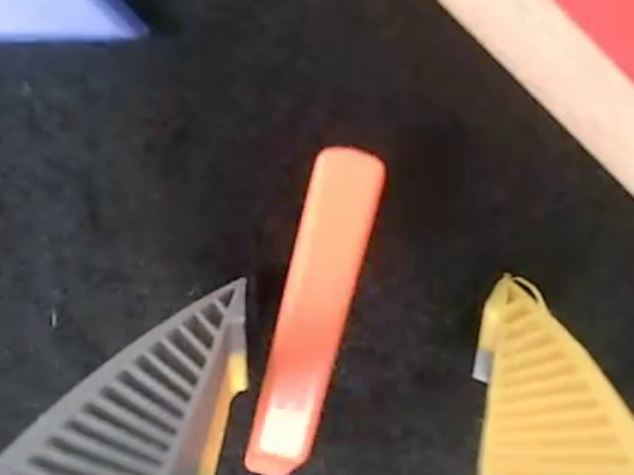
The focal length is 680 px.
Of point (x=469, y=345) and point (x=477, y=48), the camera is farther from point (x=469, y=345).
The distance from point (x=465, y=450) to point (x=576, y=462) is 5 centimetres.
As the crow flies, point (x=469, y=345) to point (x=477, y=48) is 5 centimetres.
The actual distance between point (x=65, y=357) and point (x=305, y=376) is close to 5 centimetres.
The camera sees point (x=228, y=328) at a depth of 11 centimetres.
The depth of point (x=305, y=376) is 11 centimetres.
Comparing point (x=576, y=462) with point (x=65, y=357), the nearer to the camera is point (x=576, y=462).
